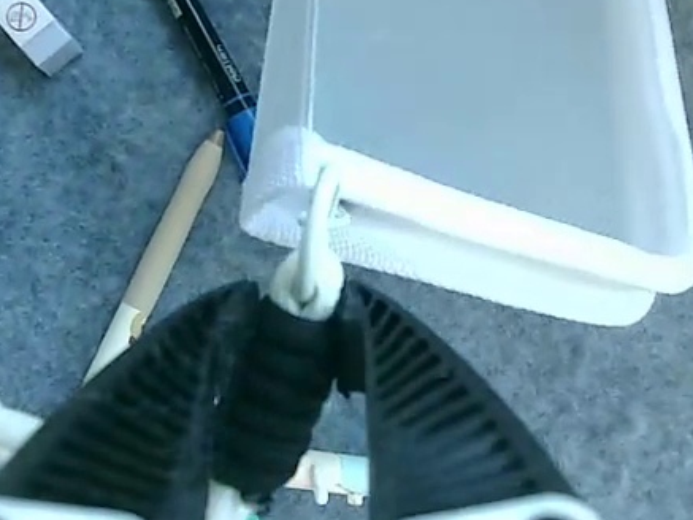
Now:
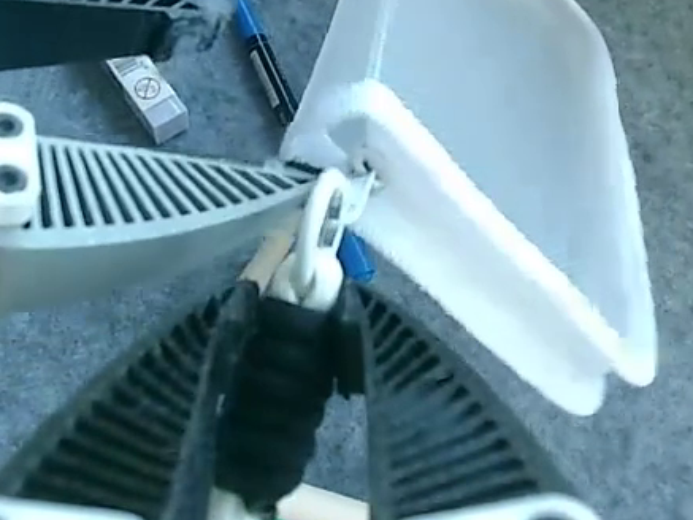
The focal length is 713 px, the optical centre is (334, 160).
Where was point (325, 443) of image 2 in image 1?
hidden
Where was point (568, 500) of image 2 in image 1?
on the gripper
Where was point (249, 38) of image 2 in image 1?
out of view
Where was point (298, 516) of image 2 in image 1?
hidden
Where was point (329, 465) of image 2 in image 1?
hidden
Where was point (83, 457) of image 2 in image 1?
on the gripper
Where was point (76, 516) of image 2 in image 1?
on the gripper
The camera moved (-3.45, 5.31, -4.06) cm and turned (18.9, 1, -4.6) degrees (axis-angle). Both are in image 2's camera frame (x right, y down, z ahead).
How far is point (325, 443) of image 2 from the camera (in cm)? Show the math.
Match in image 1: hidden, so can't triangulate
Depth ≈ 25.5 cm
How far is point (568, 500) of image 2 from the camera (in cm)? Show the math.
Match in image 1: it moves with the camera, so can't triangulate
Depth ≈ 7.7 cm
